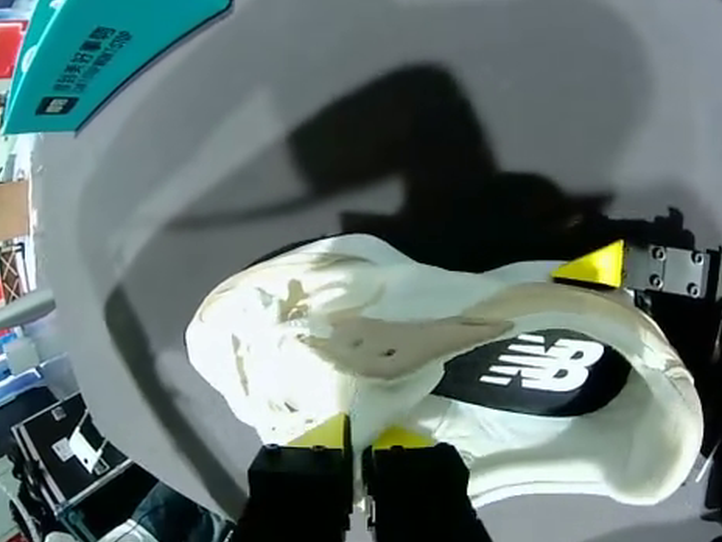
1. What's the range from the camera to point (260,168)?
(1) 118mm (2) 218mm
(2)
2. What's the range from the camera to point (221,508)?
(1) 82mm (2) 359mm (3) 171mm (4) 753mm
(2)
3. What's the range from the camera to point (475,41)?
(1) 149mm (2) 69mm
(1)
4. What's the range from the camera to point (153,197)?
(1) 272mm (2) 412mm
(1)
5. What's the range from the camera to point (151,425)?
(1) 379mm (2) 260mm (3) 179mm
(1)
